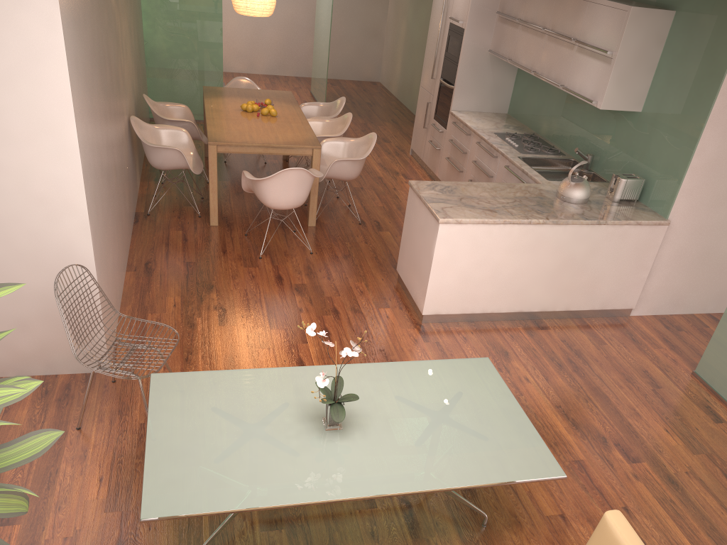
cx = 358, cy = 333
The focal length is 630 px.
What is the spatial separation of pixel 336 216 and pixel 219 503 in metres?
4.45

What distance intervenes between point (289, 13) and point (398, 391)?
10.2 m

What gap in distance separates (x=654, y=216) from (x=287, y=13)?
28.8 feet

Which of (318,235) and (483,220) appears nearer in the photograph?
(483,220)

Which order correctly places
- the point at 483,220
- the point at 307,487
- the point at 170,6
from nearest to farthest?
the point at 307,487
the point at 483,220
the point at 170,6

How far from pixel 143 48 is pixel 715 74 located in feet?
21.7

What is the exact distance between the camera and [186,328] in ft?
14.9

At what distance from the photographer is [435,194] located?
4817 mm

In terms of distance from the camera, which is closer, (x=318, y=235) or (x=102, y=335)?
(x=102, y=335)

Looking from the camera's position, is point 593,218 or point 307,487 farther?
point 593,218

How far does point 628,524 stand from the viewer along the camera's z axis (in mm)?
2371

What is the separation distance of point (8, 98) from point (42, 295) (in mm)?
1105

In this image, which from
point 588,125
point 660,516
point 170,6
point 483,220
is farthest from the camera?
point 170,6

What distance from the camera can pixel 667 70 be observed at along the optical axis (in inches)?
191

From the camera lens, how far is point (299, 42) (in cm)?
1160

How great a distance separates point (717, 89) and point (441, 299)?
2415mm

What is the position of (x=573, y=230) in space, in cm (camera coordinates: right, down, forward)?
(162, -78, 474)

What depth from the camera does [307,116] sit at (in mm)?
7567

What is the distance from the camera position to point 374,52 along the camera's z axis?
39.4 ft

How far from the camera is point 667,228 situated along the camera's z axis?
16.2 ft

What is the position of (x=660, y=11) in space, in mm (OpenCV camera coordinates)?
(2273, -2423, 4718)

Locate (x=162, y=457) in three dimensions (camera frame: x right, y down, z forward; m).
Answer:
(-0.85, 0.54, 2.71)

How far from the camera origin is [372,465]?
280cm
